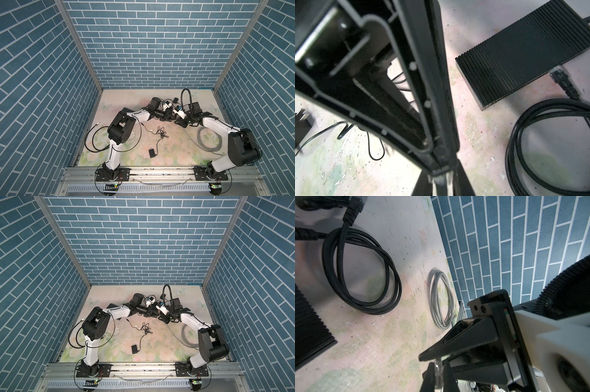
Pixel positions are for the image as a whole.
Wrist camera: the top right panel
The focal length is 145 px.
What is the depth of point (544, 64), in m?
0.158
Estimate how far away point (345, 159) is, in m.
0.211
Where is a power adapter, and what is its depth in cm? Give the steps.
Location: (527, 50)
Edges: (468, 85), (580, 17)
Size in pixels = √((580 − 468)² + (85 − 17)²) = 131 px
True size ≈ 14.3 cm
Distance from the camera = focal length × true size / size in pixels = 145 × 14.3 / 131 = 15.8 cm
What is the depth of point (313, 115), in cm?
24.3
